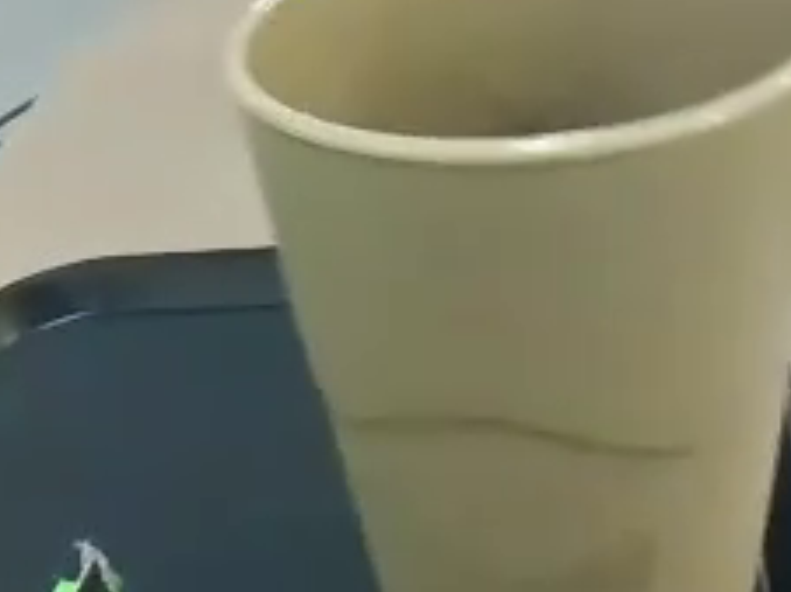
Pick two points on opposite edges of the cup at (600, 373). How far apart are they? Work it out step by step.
Actual size ≈ 7.1 cm
Edges: (301, 339), (784, 395)
Apparent size = √((784 - 301)² + (395 - 339)²) = 486 px
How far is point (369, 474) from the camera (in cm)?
18.8
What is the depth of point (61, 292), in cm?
40.4
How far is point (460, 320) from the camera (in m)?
0.15
